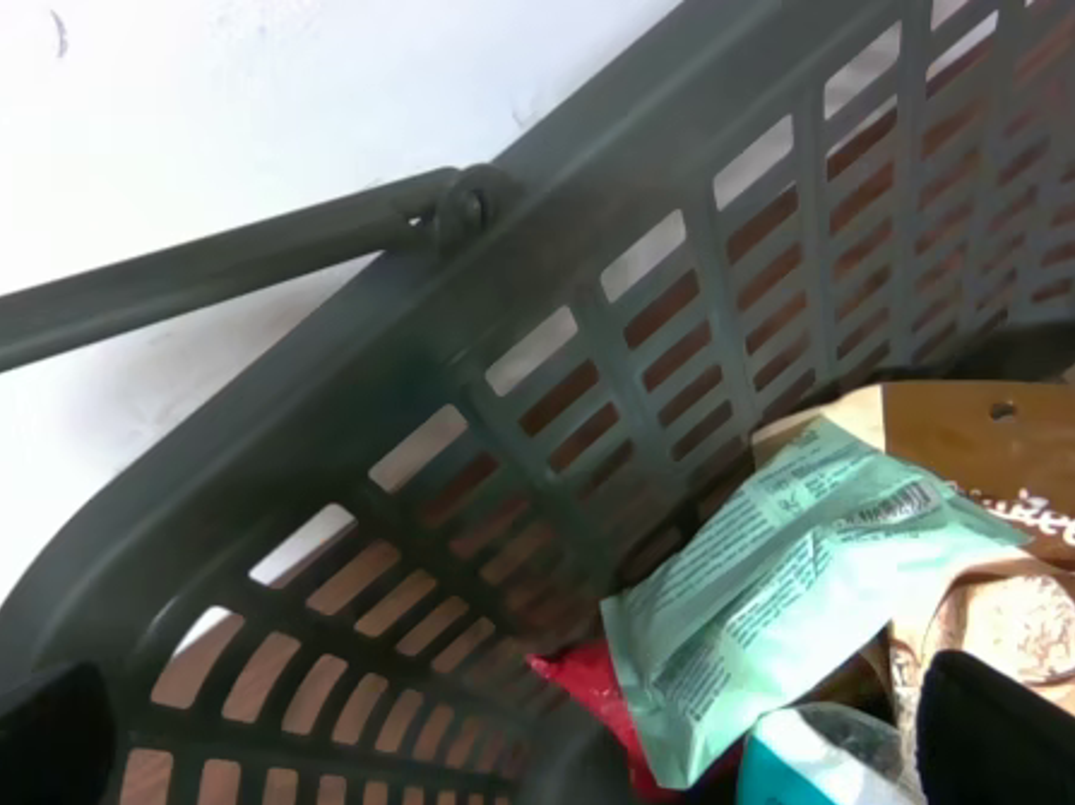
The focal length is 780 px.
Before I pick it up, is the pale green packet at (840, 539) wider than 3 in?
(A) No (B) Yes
A
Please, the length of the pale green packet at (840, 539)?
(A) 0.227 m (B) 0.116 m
B
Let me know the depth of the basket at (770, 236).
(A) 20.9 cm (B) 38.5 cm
A
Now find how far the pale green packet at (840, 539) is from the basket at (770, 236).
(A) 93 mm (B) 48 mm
A
